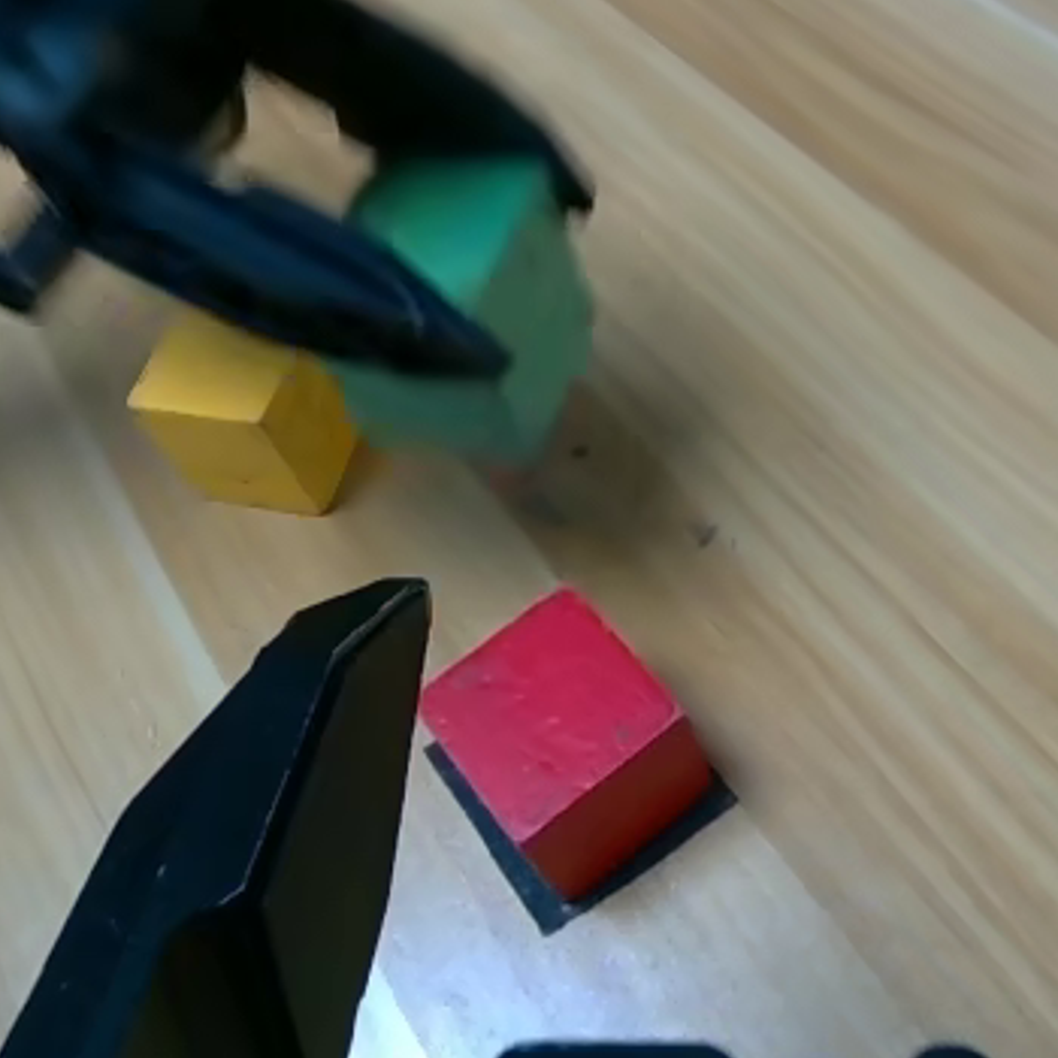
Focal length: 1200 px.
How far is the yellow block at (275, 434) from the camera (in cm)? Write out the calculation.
Actual size ≈ 5.5 cm
Edges: (137, 380), (351, 464)
Size in the image = √((351 − 137)² + (464 − 380)²) = 230 px
Distance from the camera = focal length × actual size ÷ size in the image = 1200 × 5.5 ÷ 230 = 28.7 cm
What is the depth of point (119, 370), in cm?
35.2
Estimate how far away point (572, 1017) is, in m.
0.236
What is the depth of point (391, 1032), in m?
0.240
